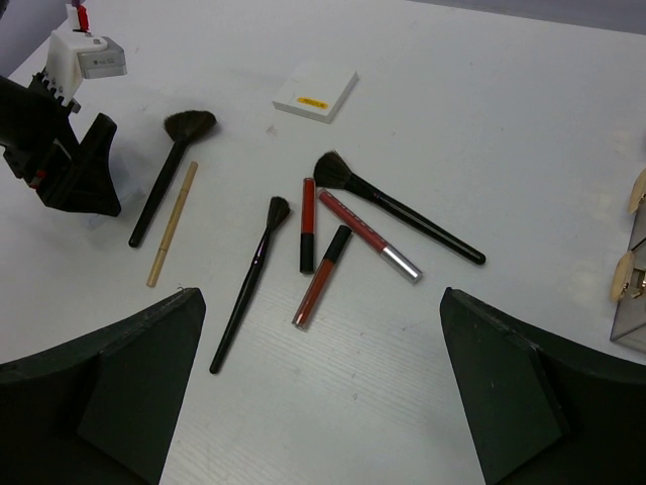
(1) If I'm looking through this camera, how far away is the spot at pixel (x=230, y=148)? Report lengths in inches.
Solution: 18.2 inches
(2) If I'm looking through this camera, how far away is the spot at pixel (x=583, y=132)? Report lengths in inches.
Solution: 15.2 inches
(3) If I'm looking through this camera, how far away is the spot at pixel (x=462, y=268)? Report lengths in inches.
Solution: 13.7 inches
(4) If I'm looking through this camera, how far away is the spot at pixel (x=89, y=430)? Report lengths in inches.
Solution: 3.1 inches
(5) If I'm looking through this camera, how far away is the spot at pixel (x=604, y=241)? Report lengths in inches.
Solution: 13.2 inches
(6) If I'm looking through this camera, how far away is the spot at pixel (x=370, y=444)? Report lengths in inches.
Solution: 11.8 inches
